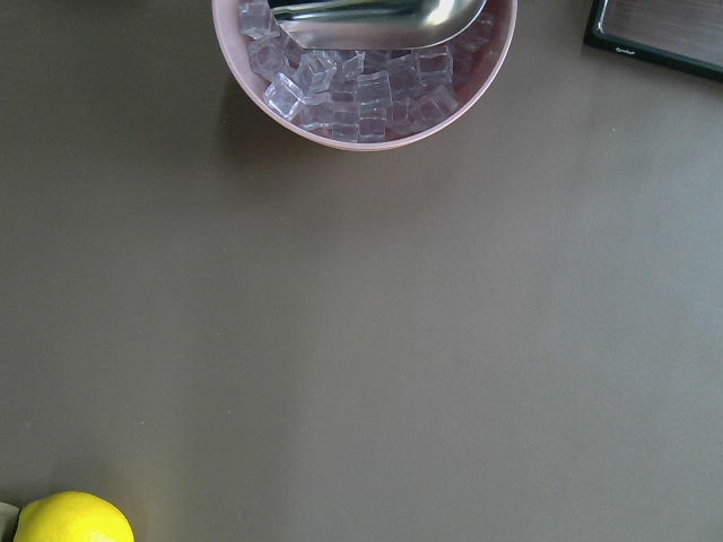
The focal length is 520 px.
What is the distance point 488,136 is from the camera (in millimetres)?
439

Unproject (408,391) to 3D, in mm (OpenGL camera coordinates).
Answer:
(38, -101, -433)

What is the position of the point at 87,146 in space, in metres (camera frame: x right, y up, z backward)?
(-0.230, 0.103, -0.436)

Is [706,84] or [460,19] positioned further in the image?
[706,84]

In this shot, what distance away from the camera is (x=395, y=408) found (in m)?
0.43

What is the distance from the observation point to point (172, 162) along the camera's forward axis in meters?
0.44

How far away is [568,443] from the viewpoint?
0.43 meters

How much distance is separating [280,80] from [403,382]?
10.03 inches

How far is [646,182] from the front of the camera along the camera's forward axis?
440 mm

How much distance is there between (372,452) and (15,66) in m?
0.44

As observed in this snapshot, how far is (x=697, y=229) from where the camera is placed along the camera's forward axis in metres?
0.44

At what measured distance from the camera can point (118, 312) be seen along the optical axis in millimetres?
432

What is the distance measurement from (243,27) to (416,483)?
0.38 meters

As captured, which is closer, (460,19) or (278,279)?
(460,19)

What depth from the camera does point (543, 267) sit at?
0.44 metres

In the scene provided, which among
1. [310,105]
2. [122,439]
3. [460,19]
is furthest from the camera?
[122,439]

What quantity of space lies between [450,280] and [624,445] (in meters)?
0.20

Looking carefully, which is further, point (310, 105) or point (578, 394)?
point (578, 394)

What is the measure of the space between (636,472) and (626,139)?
27.9 centimetres

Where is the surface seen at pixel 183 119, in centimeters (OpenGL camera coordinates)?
(-15.0, 12.6, -43.7)

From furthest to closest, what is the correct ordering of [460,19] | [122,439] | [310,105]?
[122,439] → [310,105] → [460,19]

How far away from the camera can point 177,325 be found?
0.43 metres

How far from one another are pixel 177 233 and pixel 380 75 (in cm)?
20.7
